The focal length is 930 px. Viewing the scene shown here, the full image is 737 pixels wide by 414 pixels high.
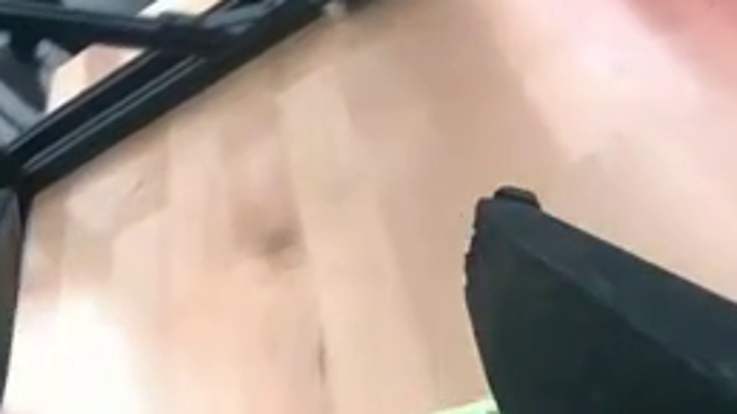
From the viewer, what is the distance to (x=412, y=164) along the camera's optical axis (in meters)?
0.52

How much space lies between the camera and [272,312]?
0.50 meters

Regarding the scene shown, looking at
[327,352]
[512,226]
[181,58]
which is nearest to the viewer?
[512,226]

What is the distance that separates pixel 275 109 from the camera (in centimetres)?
62.8

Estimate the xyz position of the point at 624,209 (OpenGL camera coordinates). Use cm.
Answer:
(10.7, 0.1, -43.4)

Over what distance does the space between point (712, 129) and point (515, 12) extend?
0.16 meters

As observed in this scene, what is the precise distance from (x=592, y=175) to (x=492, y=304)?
361 millimetres

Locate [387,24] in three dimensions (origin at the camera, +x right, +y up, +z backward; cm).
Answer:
(1.1, 12.2, -62.2)

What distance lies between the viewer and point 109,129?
2.300 ft

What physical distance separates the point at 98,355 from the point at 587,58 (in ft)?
1.07

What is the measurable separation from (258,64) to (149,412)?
28.6 cm

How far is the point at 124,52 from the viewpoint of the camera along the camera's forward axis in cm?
76.4

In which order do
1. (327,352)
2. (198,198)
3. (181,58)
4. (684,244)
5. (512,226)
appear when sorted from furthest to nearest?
(181,58) → (198,198) → (327,352) → (684,244) → (512,226)

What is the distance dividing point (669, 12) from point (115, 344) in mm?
357

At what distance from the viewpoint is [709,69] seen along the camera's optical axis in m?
0.46

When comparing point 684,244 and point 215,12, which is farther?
point 215,12

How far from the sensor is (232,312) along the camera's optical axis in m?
0.52

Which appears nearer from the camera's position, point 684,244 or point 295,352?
point 684,244

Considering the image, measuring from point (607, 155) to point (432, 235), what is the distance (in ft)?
0.29

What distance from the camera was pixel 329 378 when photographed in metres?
0.45

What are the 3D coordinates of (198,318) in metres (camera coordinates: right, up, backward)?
(-0.098, -0.064, -0.526)

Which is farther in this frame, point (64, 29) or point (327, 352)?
point (64, 29)

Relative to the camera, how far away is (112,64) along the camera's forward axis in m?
0.76
